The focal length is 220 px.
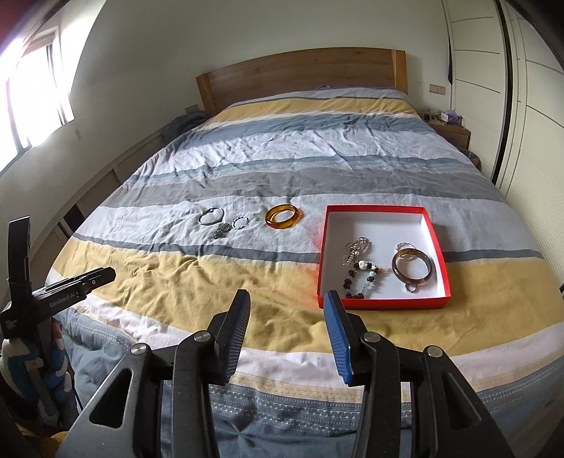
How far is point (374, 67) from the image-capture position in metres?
1.24

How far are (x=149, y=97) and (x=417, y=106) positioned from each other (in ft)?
8.14

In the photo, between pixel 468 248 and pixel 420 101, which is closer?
pixel 468 248

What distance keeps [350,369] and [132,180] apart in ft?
4.01

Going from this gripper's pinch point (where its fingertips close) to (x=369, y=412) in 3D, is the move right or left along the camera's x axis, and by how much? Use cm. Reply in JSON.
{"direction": "right", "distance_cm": 2.2}

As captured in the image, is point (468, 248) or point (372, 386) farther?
point (468, 248)

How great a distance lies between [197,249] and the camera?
448 millimetres

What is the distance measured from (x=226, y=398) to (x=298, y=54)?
2.03 meters

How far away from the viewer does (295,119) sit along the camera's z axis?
110.4 centimetres

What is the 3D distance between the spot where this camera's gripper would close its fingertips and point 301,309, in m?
0.20

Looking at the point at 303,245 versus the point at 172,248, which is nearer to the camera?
the point at 303,245

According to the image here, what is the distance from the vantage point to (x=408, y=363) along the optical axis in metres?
0.06

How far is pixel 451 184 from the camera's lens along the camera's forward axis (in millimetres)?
473

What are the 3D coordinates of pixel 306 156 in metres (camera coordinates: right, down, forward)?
(0.069, -0.290, 0.710)

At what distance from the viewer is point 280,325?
0.30m

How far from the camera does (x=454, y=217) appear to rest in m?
0.38

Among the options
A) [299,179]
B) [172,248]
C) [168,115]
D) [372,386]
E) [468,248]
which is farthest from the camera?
[168,115]

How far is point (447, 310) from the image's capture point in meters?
0.25

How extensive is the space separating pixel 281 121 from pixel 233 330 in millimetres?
1267

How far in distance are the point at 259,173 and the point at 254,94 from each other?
1.43m

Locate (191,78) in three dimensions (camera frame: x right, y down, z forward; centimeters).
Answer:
(-92.3, -157.2, 152.6)

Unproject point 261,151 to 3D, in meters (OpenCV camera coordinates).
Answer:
(-0.103, -0.353, 0.815)

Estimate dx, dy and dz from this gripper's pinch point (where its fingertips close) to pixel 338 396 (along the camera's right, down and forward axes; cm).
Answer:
(5.9, 14.7, 7.3)

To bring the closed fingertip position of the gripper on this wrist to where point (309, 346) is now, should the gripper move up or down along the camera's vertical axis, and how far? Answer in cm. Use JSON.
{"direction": "down", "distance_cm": 11.1}

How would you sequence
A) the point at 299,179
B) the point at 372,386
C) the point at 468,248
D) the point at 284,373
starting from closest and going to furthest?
the point at 372,386, the point at 284,373, the point at 468,248, the point at 299,179

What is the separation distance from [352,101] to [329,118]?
1.154 ft

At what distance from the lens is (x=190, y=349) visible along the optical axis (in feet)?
0.22
